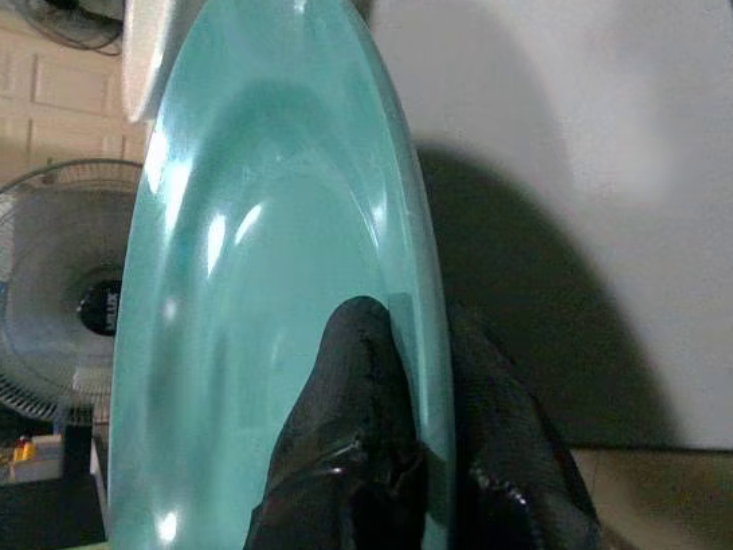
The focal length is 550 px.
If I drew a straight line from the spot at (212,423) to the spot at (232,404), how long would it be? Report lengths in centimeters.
1.7 centimeters
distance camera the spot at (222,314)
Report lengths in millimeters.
190 millimeters
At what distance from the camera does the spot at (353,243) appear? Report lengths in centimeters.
12.2 centimeters
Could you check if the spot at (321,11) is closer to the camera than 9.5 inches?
Yes
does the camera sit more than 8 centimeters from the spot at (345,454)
No
